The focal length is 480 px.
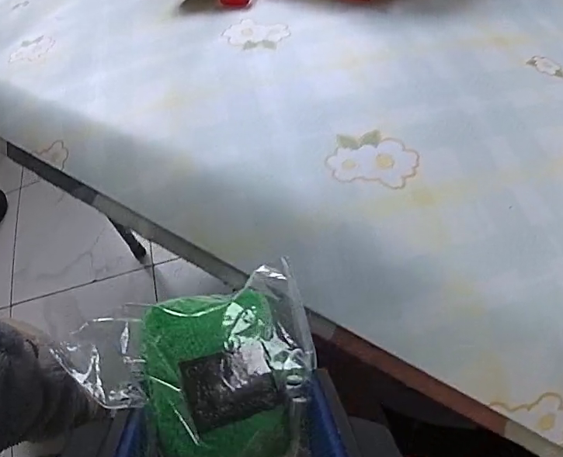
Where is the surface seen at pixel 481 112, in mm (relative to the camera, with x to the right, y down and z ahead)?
(111, -65, 244)

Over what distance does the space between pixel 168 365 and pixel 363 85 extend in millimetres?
211

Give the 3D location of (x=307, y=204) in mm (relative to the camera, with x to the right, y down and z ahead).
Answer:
(12, -11, 224)

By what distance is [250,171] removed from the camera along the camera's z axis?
9.44 inches

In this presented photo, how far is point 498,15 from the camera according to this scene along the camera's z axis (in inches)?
11.60

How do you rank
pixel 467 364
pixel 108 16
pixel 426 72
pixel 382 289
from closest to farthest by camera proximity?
1. pixel 467 364
2. pixel 382 289
3. pixel 426 72
4. pixel 108 16

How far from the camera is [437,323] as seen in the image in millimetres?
188

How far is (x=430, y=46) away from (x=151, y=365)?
0.262 m

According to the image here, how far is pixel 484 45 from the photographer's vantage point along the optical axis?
0.908 ft

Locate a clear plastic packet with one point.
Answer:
[221, 369]

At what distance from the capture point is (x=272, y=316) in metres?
0.115

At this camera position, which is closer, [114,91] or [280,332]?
[280,332]

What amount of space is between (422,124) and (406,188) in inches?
1.77

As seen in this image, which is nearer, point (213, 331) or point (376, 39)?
point (213, 331)

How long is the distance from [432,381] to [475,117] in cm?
14.4

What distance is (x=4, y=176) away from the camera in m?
0.981

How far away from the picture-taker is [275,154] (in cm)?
24.4

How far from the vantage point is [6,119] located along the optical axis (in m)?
0.311
